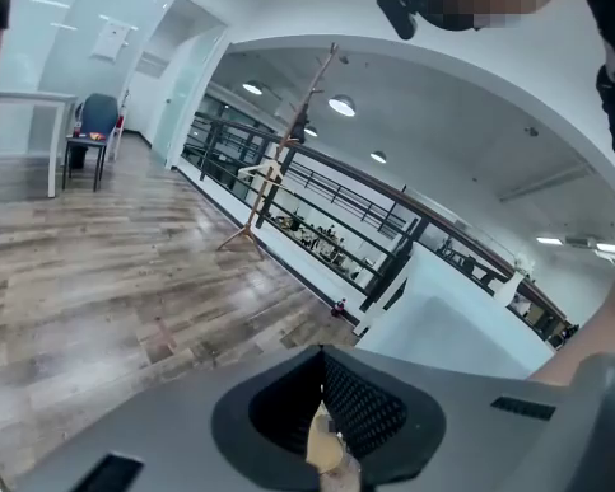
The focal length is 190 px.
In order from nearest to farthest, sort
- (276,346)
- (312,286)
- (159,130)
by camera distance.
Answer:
(276,346) < (312,286) < (159,130)

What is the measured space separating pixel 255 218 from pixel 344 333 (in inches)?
58.18

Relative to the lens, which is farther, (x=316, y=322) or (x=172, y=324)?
(x=316, y=322)

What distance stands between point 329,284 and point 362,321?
0.442 m

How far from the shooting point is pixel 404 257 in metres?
1.267

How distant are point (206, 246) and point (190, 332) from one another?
2.568ft

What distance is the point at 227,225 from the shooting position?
1852mm

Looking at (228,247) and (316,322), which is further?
(228,247)

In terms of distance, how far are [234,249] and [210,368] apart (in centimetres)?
100.6

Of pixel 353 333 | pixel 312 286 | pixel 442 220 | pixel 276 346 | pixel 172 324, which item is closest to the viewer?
pixel 172 324

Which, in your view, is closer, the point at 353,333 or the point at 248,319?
the point at 248,319

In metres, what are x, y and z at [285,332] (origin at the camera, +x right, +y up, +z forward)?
(-0.125, -0.488, 1.025)

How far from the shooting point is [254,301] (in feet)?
3.700

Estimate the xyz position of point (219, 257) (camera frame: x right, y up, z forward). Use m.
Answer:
(-0.643, -0.081, 1.347)

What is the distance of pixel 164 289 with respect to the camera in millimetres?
876

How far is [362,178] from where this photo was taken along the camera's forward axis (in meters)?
1.349

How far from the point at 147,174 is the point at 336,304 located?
267.7 centimetres

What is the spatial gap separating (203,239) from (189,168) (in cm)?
197.8

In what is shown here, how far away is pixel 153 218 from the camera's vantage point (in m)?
1.341

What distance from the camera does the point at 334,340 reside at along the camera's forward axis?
112.7 centimetres

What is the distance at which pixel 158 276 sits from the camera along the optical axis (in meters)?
0.918

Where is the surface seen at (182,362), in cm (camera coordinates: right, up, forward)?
(-50.0, -45.8, 61.9)

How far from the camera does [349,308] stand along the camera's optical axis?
1.378 meters
